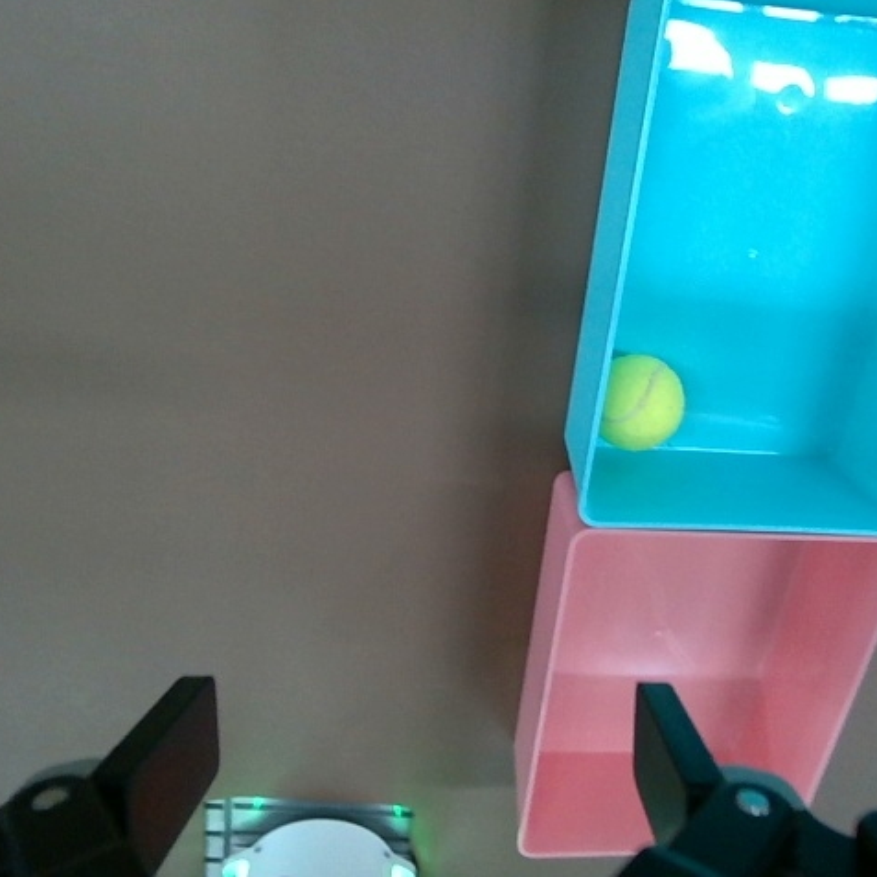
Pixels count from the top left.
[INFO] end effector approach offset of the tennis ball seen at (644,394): 0.312 m
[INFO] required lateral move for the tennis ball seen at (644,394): right
